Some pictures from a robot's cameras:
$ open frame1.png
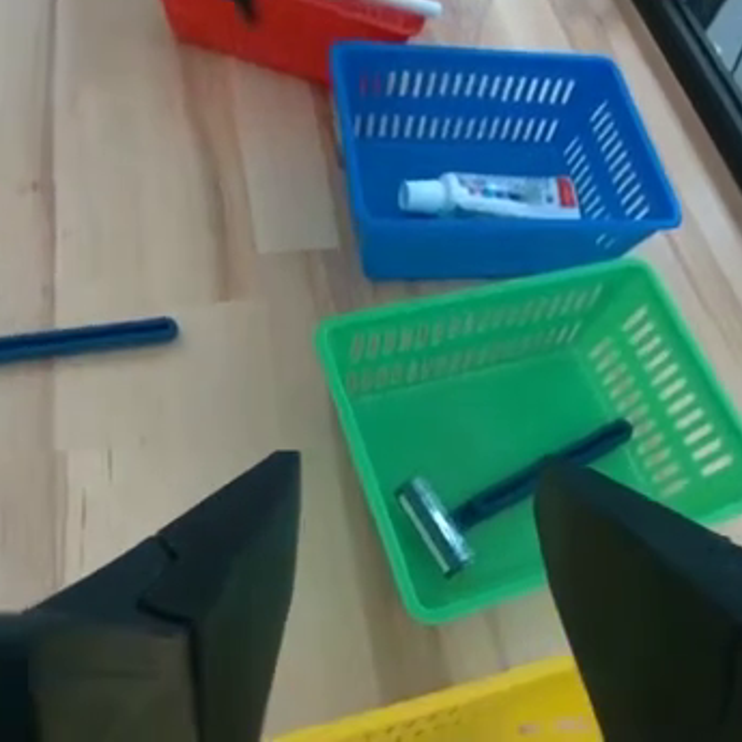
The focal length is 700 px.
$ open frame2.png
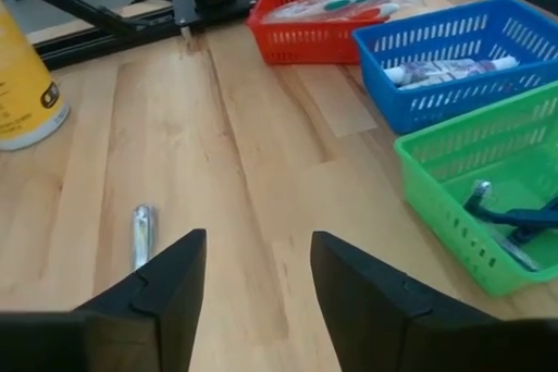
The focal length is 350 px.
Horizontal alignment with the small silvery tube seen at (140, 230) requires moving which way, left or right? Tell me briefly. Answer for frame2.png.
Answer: Left, as far as I can tell.
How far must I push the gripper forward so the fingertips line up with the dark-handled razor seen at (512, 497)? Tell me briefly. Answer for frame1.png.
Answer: That'd be 15.5 cm.
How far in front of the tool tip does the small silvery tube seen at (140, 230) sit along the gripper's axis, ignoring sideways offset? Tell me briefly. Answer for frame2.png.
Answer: Looks like 16.7 cm.
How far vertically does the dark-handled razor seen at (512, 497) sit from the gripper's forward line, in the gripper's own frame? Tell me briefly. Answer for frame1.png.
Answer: You need 10.0 cm down.
